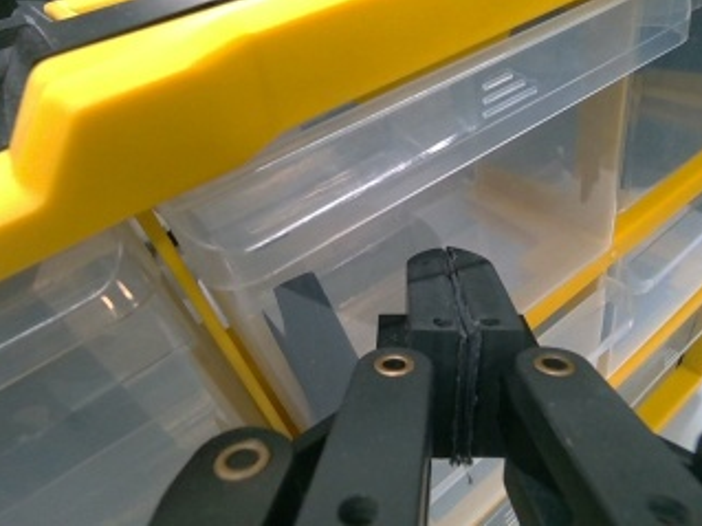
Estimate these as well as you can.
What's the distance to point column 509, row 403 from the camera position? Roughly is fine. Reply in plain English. The distance between the lens and point column 509, row 403 is 8 cm.
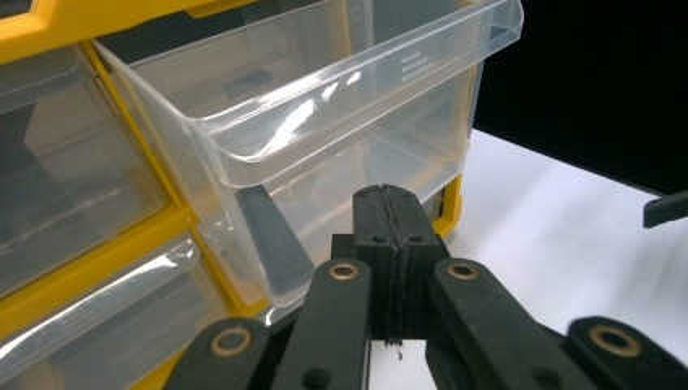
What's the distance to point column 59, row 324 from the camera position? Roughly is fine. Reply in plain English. The distance between the lens and point column 59, row 324 is 15 cm.
